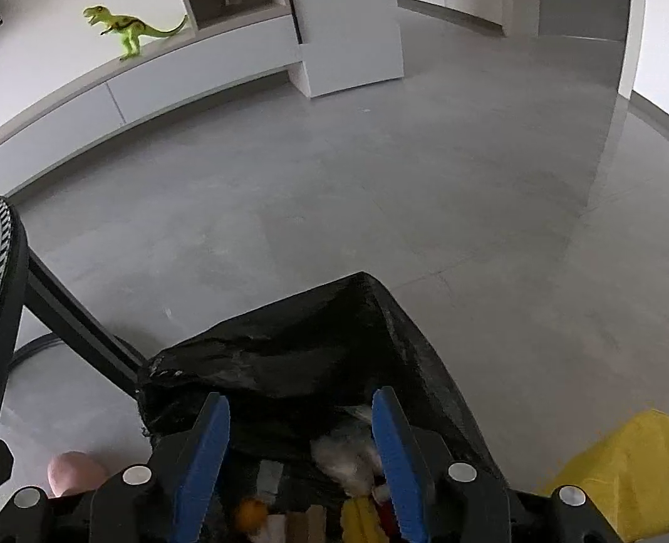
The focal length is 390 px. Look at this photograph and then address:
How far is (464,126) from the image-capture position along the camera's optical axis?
1077 mm

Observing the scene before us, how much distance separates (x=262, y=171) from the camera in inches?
40.71

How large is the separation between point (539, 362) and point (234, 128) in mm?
1160

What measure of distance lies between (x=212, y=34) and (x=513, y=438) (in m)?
1.290

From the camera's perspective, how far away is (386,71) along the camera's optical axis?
130.5 centimetres

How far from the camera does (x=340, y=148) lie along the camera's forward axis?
3.469 feet

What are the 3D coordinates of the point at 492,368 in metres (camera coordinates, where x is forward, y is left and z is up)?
(0.578, -0.262, -0.153)

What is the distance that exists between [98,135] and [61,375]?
2.709 feet

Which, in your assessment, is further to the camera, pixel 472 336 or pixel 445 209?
pixel 445 209

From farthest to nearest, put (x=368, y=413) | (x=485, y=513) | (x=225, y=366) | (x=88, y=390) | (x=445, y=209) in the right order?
1. (x=445, y=209)
2. (x=88, y=390)
3. (x=368, y=413)
4. (x=225, y=366)
5. (x=485, y=513)

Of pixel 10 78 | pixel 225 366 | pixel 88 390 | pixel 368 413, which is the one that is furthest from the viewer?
pixel 10 78

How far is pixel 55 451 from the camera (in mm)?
552

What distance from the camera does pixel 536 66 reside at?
56.40 inches

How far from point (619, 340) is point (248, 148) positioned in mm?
1097

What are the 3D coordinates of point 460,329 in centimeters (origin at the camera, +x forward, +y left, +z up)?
(63.5, -22.0, -9.6)

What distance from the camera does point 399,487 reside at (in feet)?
0.259

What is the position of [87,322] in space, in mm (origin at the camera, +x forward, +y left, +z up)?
(418, 317, -60)

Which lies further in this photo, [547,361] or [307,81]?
[307,81]

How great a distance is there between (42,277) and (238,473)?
35.8cm

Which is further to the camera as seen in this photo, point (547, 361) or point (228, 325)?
point (547, 361)

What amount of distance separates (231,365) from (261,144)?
88.0cm

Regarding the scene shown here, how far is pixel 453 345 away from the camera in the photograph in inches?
24.30

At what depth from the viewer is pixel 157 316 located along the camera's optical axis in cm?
73.9
